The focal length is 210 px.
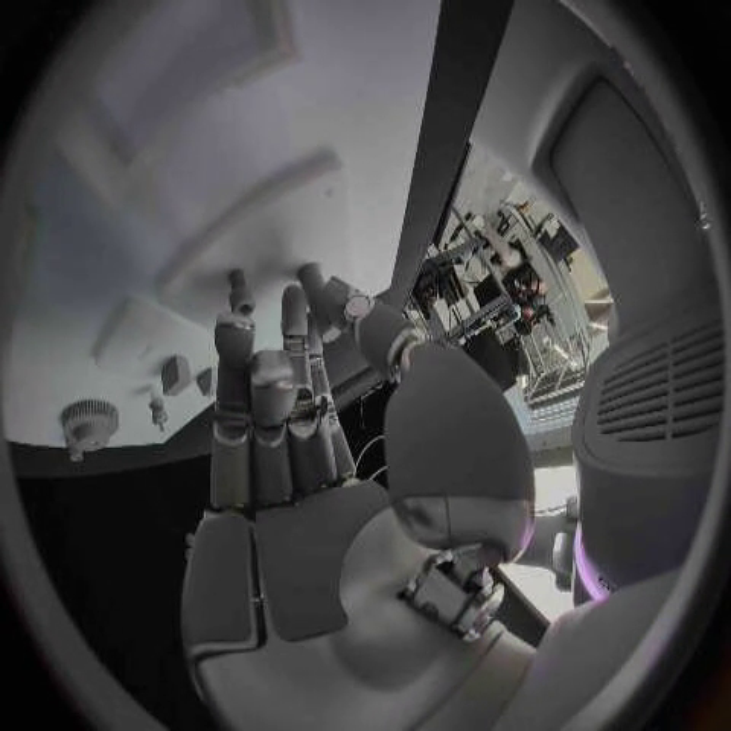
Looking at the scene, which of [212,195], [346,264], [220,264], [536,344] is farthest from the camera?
[536,344]

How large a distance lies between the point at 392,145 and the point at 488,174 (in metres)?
1.819

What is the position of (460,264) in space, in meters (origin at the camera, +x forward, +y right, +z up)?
(1.183, 0.656, 0.524)

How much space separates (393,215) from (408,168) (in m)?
0.034

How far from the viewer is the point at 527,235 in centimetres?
177.0

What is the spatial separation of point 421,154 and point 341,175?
0.056m

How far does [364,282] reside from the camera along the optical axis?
0.199 meters

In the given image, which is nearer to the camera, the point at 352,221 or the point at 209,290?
the point at 209,290

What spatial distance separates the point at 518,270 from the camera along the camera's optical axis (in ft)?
6.229

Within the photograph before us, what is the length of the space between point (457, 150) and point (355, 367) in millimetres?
500

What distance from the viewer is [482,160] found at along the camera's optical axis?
1021 mm

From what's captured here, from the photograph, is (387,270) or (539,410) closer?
(387,270)

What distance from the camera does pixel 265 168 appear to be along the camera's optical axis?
6.6cm

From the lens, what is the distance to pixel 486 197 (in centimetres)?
141.6

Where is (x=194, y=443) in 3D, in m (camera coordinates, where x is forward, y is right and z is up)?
(0.349, -0.362, -0.139)

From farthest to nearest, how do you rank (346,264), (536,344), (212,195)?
1. (536,344)
2. (346,264)
3. (212,195)

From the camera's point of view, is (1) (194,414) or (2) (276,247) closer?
(2) (276,247)

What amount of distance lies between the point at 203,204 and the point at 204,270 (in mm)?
32

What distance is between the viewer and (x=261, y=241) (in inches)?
3.70

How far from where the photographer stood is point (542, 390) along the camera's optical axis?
2505 mm

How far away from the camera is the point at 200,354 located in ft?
0.448

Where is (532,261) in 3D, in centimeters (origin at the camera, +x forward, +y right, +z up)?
(182.8, 206.4, 99.5)

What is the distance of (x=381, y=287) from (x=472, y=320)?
3.468 feet
